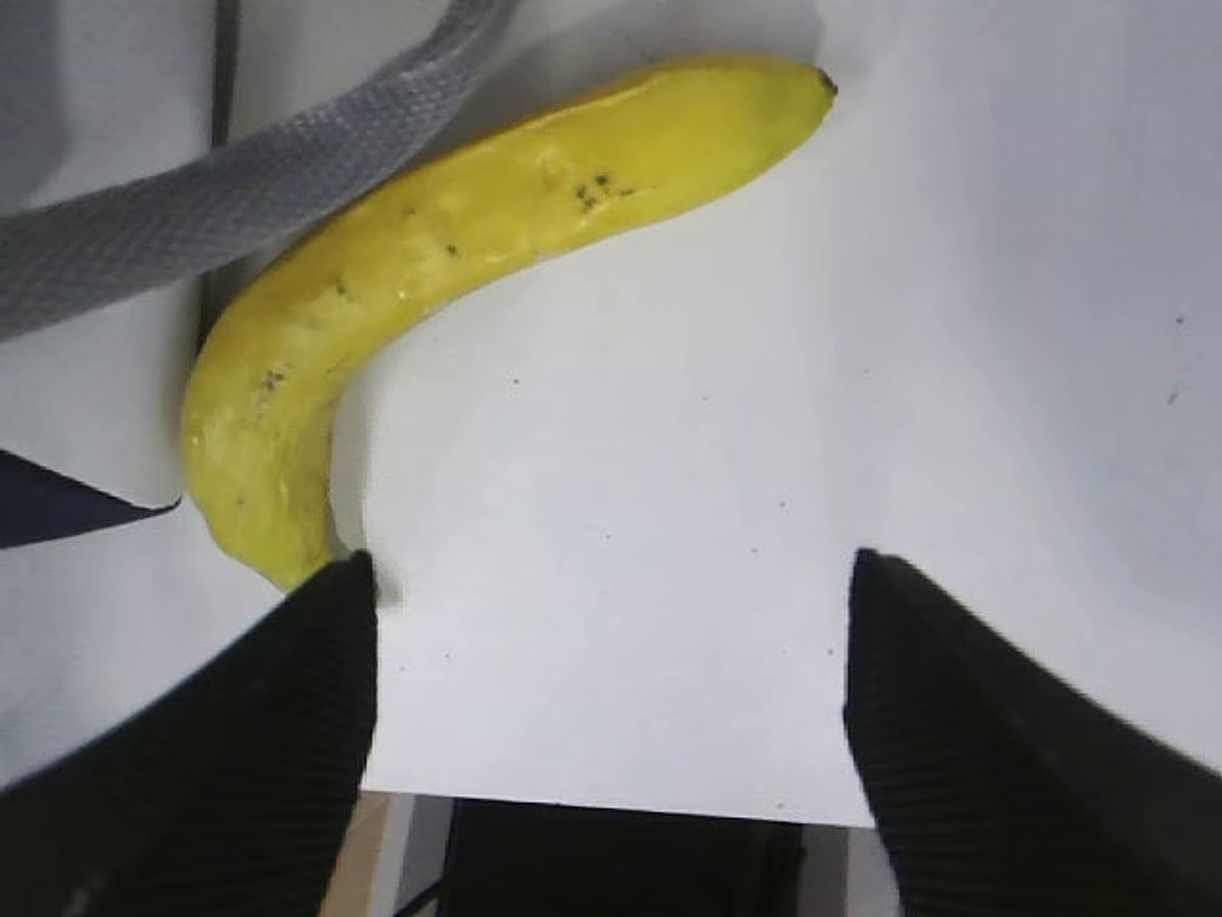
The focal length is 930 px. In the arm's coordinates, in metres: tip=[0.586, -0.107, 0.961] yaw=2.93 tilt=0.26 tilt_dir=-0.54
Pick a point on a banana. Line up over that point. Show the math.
Banana: at (642, 151)
Spot straight below the gripper: (728, 332)
Gap right in the image ≈ -0.017 m
Gap up in the image ≈ 0.051 m
Image right, in the arm's axes = (cos(yaw), sin(yaw)) = (cos(2.93), sin(2.93)) = (-0.978, 0.210)
Image up, in the arm's axes = (-sin(yaw), cos(yaw)) = (-0.210, -0.978)
Move = gap right × image right + gap up × image up = -0.017 × (-0.978, 0.210) + 0.051 × (-0.210, -0.978) = (0.006, -0.053) m
New position = tip + move = (0.586, -0.107) + (0.006, -0.053) = (0.592, -0.160) m
Distance to move = √(0.006² + (-0.053)²) = 0.053 m
Lined up before the move (within 0.02 m)? 0.053 ≥ 0.02, so no
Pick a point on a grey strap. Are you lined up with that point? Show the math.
Grey strap: at (83, 253)
Spot straight below the gripper: (728, 332)
Gap right in the image ≈ -0.094 m
Gap up in the image ≈ 0.039 m
Image right, in the arm's axes = (cos(yaw), sin(yaw)) = (cos(2.93), sin(2.93)) = (-0.978, 0.210)
Image up, in the arm's axes = (-sin(yaw), cos(yaw)) = (-0.210, -0.978)
Move = gap right × image right + gap up × image up = -0.094 × (-0.978, 0.210) + 0.039 × (-0.210, -0.978) = (0.084, -0.058) m
New position = tip + move = (0.586, -0.107) + (0.084, -0.058) = (0.670, -0.165) m
Distance to move = √(0.084² + (-0.058)²) = 0.102 m
Lined up (within 0.02 m)? 0.102 ≥ 0.02, so no
